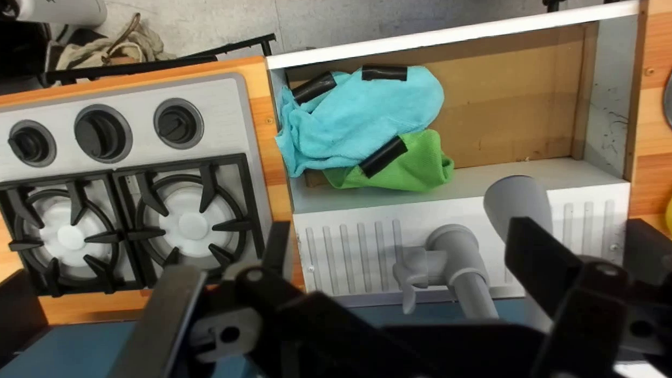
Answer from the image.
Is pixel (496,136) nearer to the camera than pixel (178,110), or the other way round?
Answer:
Pixel (178,110) is closer.
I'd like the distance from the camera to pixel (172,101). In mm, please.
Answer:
Somewhere near 373 millimetres.
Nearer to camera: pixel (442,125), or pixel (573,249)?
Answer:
Pixel (573,249), by the look of it.
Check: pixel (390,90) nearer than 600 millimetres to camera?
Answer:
Yep
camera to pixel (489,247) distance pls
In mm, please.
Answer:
Around 407 millimetres.
